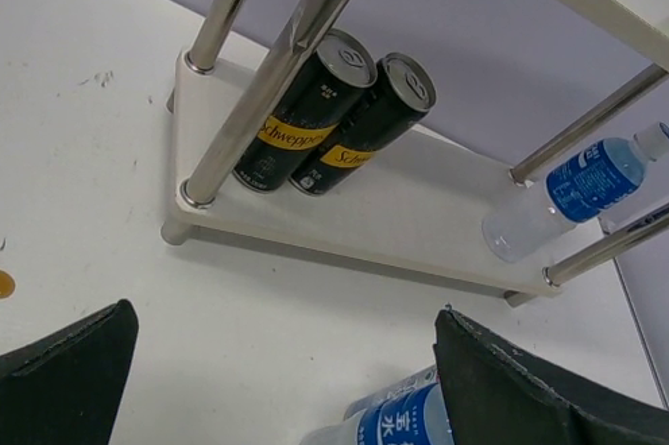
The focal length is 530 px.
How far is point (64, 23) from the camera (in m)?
0.537
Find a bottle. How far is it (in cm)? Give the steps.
Location: (607, 171)
Edges: (564, 164), (597, 215)
Apparent span = √((597 - 564)² + (215 - 164)²) = 61 px
True span ≈ 6.3 cm
Depth = focal length · true span / apparent span = 530 · 6.3 / 61 = 54.7 cm
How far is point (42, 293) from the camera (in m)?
0.403
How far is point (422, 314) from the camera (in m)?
0.604
